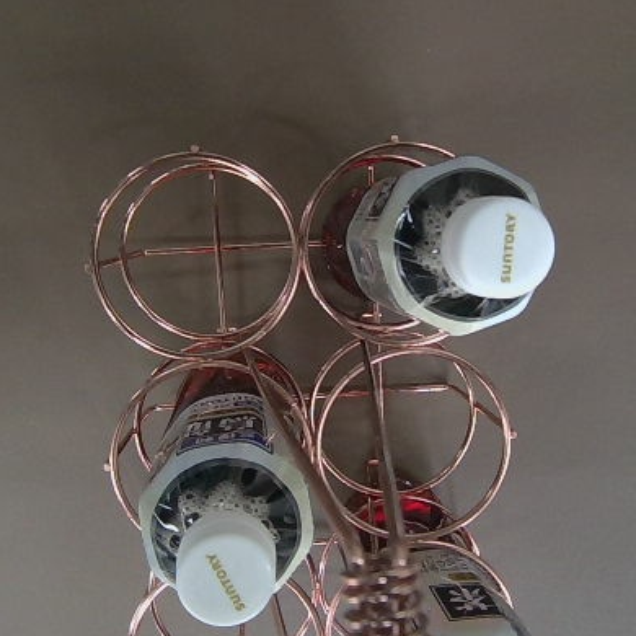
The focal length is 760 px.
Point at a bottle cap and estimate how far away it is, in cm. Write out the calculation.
Pixel: (496, 240)
Edges: (441, 247), (553, 247)
Apparent size = 553 - 441 = 112 px
True size: about 3.4 cm
Depth = focal length * true size / apparent size = 760 * 3.4 / 112 = 23.1 cm
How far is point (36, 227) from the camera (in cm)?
43.4
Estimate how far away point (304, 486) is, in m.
0.268
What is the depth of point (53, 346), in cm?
44.1
